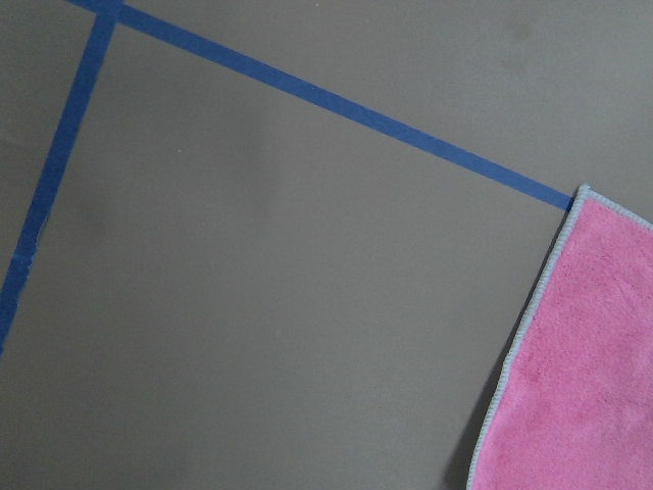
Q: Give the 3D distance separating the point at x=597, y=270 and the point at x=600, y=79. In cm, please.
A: approximately 12.7cm
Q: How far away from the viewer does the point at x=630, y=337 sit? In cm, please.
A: approximately 33.5cm
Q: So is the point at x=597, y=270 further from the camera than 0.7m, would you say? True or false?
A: false
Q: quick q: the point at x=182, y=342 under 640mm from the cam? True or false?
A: true
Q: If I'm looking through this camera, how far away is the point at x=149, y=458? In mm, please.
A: approximately 272mm
